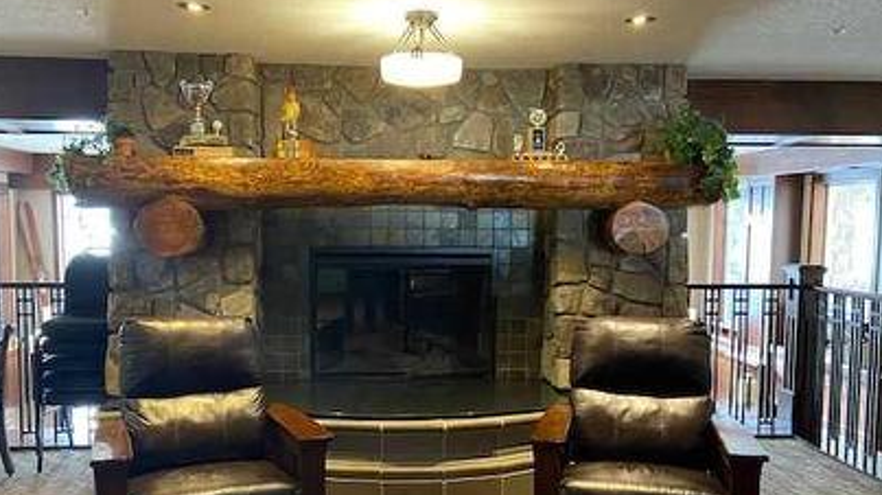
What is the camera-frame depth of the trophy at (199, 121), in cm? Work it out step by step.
Edges: (201, 78), (201, 151)
Actual size across the line of sight ≈ 38.1 cm
Size in pixels = 151 - 78 = 73 px
Focal length ≈ 840 px
Distance = focal length * actual size / size in pixels = 840 * 38.1 / 73 = 438.4 cm
